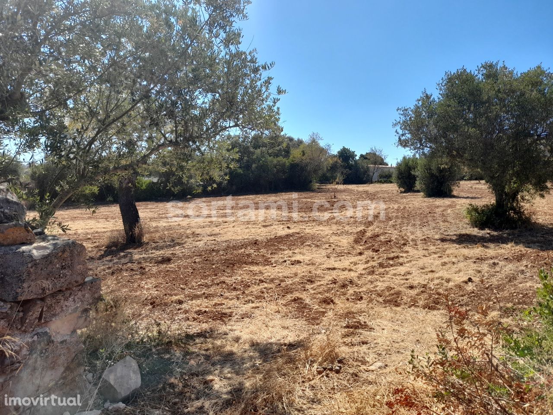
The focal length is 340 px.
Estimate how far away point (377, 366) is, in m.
3.092
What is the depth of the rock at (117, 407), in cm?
253.3
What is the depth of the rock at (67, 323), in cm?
259.0
